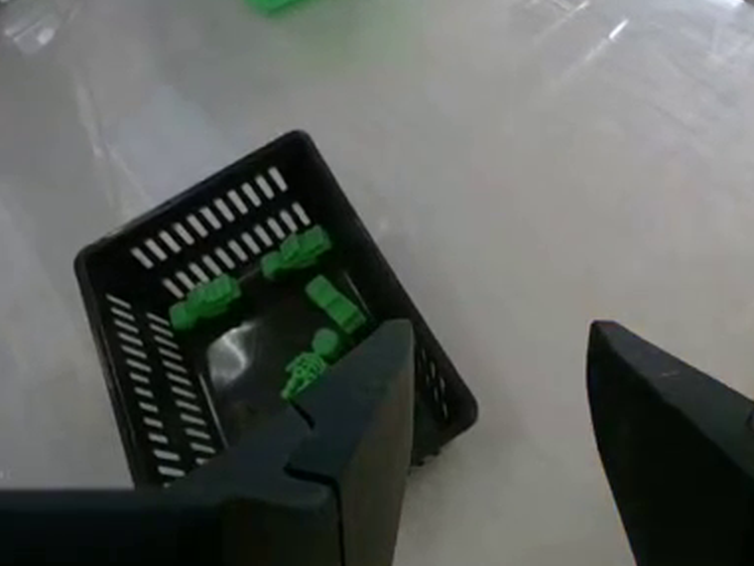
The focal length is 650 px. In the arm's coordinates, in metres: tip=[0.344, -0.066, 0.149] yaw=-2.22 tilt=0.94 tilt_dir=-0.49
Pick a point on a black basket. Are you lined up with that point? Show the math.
Black basket: at (205, 235)
Where the gripper would land if lowered straight down: (573, 516)
Error right in the image ≈ -0.150 m
Error up in the image ≈ 0.117 m
Image right, in the arm's axes = (cos(yaw), sin(yaw)) = (cos(-2.22), sin(-2.22)) = (-0.605, -0.797)
Image up, in the arm's axes = (-sin(yaw), cos(yaw)) = (0.797, -0.605)
Move = error right × image right + error up × image up = -0.150 × (-0.605, -0.797) + 0.117 × (0.797, -0.605) = (0.184, 0.049) m
Target = tip + move = (0.344, -0.066) + (0.184, 0.049) = (0.528, -0.017) m
Length of the move = √(0.184² + 0.049²) = 0.190 m
Lined up (within 0.02 m)? 0.190 ≥ 0.02, so no
